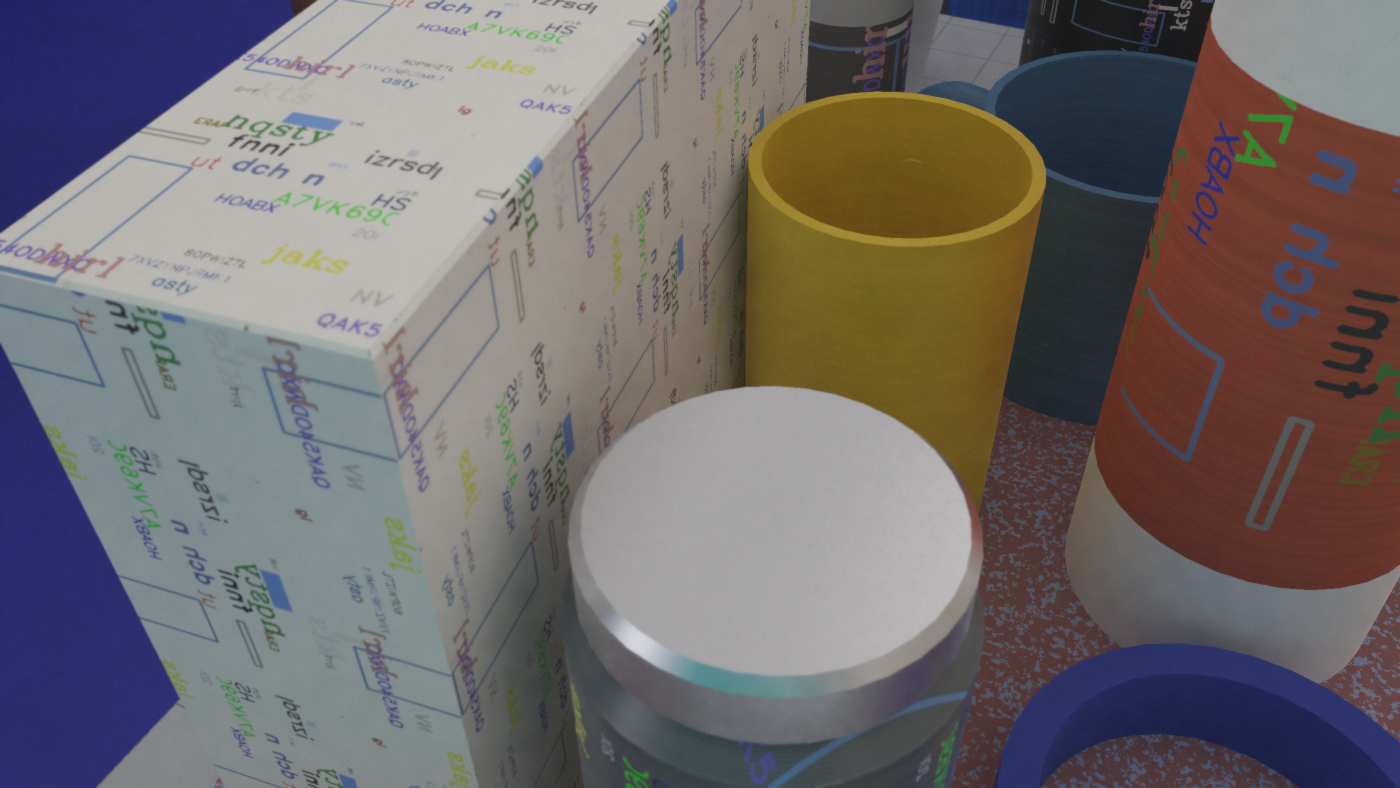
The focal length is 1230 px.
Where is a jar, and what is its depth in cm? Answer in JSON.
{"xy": [772, 599], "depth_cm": 17.1}
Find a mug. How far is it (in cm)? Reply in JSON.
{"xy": [886, 294], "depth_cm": 26.3}
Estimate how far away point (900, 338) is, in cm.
27.1
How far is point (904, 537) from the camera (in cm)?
18.0
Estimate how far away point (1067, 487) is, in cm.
35.0
